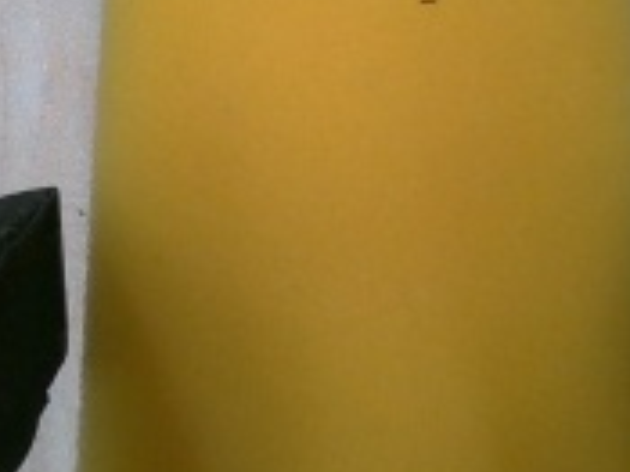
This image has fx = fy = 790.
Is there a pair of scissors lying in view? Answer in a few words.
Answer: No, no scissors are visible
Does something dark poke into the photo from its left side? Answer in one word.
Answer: Yes
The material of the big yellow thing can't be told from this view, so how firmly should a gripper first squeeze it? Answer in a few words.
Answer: Gently, in case it's delicate
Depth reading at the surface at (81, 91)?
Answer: Approximately 0.134m.
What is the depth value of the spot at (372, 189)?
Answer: Approximately 0.096m.
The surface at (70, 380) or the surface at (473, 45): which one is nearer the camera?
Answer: The surface at (473, 45).
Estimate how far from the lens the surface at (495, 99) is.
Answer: Approximately 0.096m.
